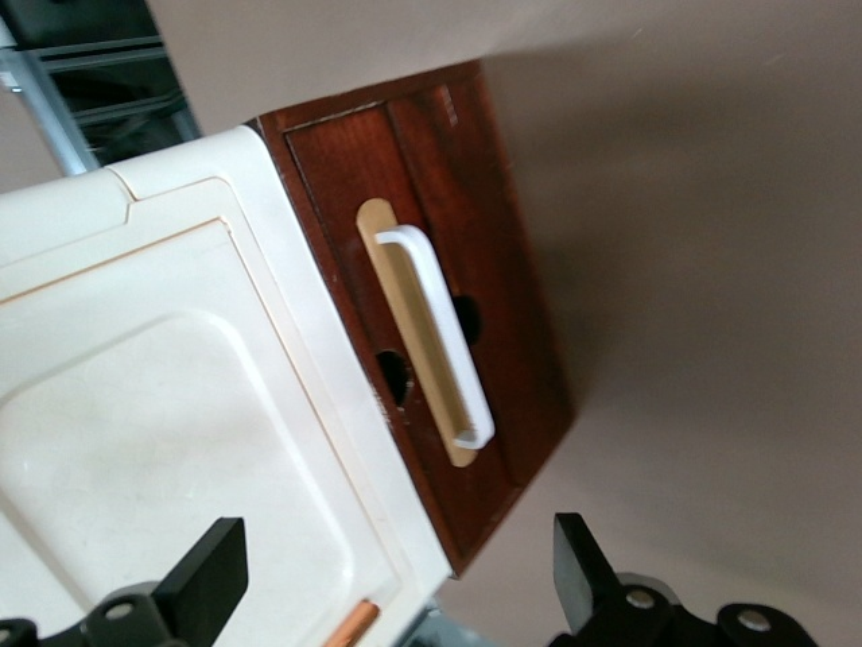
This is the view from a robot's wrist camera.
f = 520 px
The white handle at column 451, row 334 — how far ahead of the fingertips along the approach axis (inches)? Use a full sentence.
The approach depth from the fingertips to the white handle at column 451, row 334 is about 7.2 in.
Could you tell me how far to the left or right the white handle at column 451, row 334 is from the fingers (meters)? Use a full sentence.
I need to move sideways to line up with the white handle at column 451, row 334, and the move is 0.024 m right.
